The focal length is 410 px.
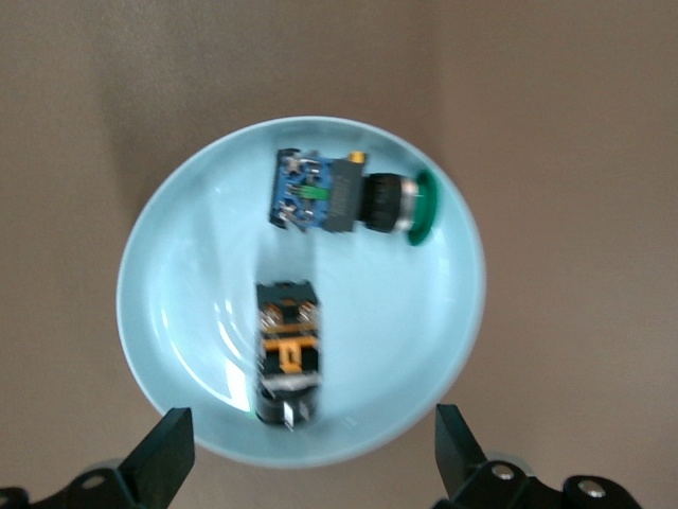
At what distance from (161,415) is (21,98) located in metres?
0.155

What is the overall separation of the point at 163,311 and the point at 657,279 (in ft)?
1.042

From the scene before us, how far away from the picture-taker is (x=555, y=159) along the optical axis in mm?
240

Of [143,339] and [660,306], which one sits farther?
[660,306]

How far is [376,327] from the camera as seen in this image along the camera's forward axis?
238 millimetres

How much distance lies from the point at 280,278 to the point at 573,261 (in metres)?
0.186

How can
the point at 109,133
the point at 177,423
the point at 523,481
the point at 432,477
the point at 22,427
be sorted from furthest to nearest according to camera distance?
1. the point at 432,477
2. the point at 22,427
3. the point at 109,133
4. the point at 177,423
5. the point at 523,481

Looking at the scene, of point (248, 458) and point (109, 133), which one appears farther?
point (248, 458)

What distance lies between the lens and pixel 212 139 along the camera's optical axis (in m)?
0.194

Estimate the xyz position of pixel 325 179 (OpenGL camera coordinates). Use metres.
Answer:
(-0.007, 0.035, -0.184)

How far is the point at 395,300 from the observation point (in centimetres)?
23.7

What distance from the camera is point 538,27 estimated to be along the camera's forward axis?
218mm

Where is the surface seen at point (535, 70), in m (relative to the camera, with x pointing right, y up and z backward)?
(0.106, 0.103, -0.223)

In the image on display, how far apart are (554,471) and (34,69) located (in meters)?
0.397

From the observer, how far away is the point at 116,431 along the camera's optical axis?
218 millimetres

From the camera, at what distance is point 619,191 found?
0.256m

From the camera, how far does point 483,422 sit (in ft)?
0.908

